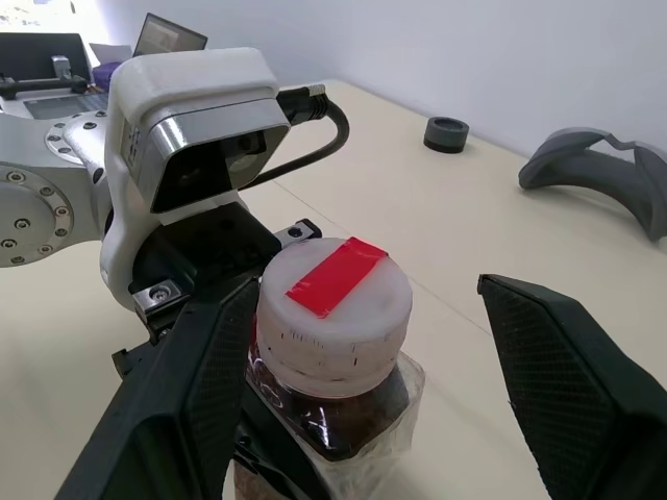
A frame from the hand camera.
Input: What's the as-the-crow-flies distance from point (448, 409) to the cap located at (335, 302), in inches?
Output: Estimated: 7.5 in.
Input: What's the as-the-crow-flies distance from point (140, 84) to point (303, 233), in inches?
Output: Estimated: 3.4 in.
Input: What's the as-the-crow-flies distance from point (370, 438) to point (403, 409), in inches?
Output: Estimated: 0.6 in.
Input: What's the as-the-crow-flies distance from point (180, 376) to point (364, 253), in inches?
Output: Estimated: 2.7 in.
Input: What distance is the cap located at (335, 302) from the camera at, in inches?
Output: Somewhere near 4.1 in.
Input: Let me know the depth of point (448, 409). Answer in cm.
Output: Its depth is about 25.5 cm.
